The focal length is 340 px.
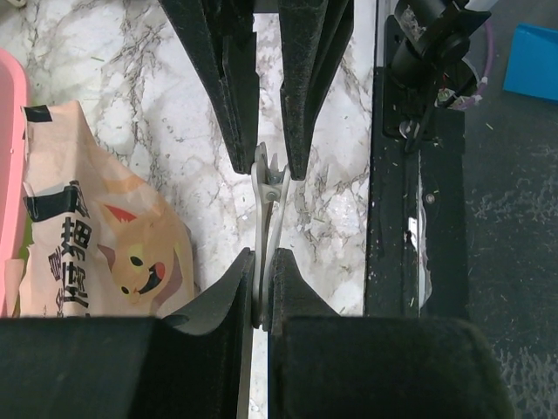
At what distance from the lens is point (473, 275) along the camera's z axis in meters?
0.416

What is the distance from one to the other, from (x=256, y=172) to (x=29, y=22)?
20.55 inches

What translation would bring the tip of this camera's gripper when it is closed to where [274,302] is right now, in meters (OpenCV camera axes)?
(0.005, 0.004, -0.061)

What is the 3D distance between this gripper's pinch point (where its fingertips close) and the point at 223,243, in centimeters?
26.6

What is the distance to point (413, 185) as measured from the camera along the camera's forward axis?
1.454ft

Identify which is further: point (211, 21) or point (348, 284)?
point (348, 284)

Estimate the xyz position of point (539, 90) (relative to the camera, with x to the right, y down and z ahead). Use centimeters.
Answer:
(36.9, -17.7, 48.5)

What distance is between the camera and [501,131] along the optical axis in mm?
471

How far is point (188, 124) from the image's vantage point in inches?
17.49

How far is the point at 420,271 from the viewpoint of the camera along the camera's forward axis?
413 mm

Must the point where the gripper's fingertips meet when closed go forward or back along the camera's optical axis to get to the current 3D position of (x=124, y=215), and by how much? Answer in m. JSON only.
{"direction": "forward", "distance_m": 0.131}

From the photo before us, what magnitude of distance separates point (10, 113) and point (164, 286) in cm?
23.6

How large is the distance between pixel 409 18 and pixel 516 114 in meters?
0.231

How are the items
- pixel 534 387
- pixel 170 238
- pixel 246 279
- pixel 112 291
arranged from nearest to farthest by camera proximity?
pixel 246 279, pixel 112 291, pixel 170 238, pixel 534 387

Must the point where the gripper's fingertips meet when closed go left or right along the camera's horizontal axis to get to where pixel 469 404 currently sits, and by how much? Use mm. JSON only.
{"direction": "right", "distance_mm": 23}

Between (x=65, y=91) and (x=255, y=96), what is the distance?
0.403 meters

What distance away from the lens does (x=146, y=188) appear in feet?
1.018

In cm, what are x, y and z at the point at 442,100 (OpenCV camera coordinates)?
(22.9, -16.1, 48.4)

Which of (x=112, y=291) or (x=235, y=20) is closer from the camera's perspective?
(x=235, y=20)

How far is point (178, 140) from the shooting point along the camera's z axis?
43.7cm

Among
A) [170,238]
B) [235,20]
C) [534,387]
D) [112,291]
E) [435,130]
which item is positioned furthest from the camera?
[435,130]

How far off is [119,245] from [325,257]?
231 mm

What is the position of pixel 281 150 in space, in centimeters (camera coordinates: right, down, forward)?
(-0.1, -8.2, 44.4)

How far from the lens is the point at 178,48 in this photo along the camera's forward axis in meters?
0.473

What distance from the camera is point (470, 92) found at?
0.484 m

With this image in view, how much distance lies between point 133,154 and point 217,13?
0.348 metres

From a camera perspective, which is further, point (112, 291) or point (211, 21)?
point (112, 291)
